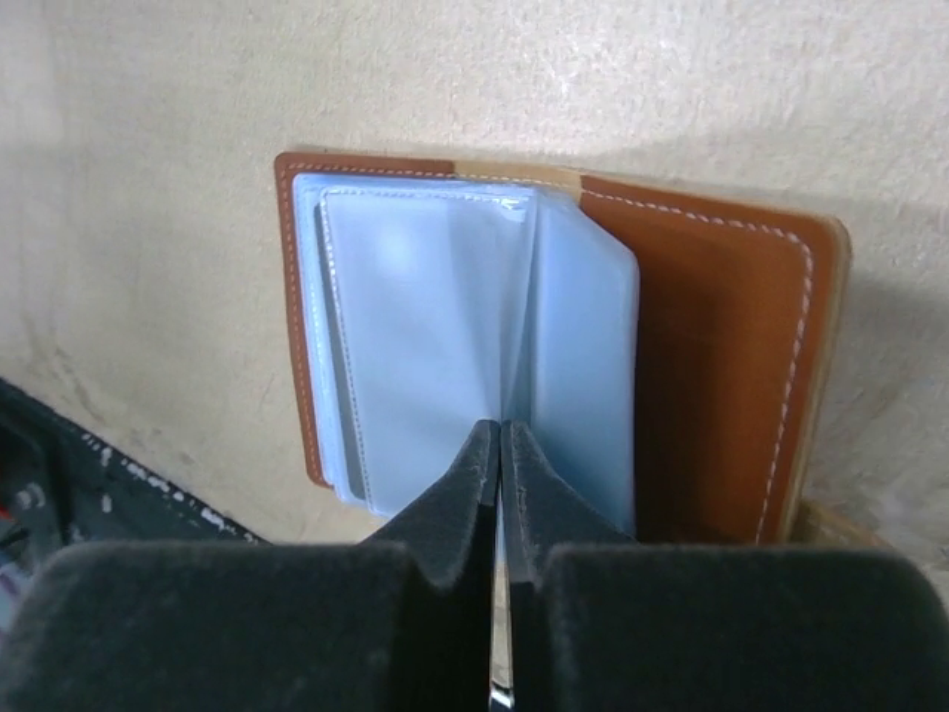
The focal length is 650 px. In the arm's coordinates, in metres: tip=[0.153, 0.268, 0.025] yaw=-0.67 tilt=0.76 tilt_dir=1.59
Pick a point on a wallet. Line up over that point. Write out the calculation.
Wallet: pixel (602, 307)
Spot straight below the gripper: (537, 407)
Error right in the picture ≈ 0.025 m
Error up in the picture ≈ 0.033 m
Picture right, in the arm's axes = (cos(yaw), sin(yaw)) = (cos(-0.67), sin(-0.67)) = (0.784, -0.621)
Picture up, in the arm's axes = (-sin(yaw), cos(yaw)) = (0.621, 0.784)
Move = error right × picture right + error up × picture up = 0.025 × (0.784, -0.621) + 0.033 × (0.621, 0.784) = (0.040, 0.010) m
Target = tip + move = (0.153, 0.268) + (0.040, 0.010) = (0.193, 0.278) m
Distance to move = √(0.040² + 0.010²) = 0.041 m
Lined up already (within 0.02 m)? 0.041 ≥ 0.02, so no
